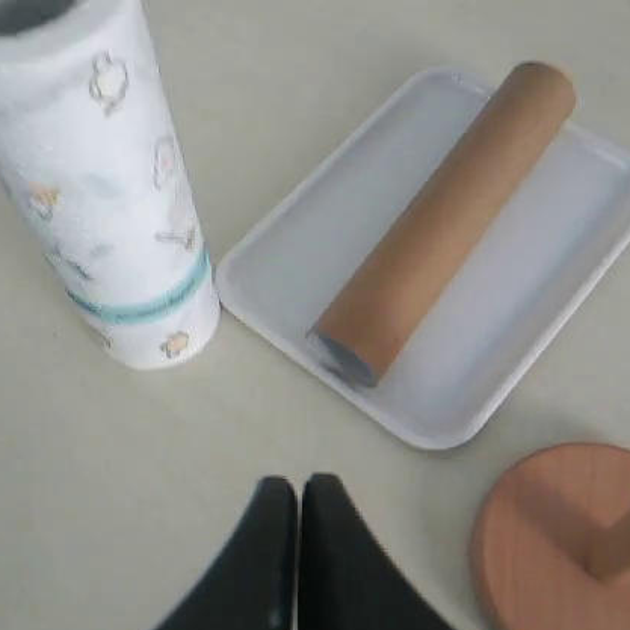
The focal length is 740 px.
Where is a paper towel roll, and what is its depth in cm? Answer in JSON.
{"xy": [53, 79], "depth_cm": 26.9}
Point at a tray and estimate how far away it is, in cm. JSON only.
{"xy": [583, 203], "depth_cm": 50.6}
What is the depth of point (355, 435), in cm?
43.6
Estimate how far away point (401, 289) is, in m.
0.429
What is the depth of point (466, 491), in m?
0.416
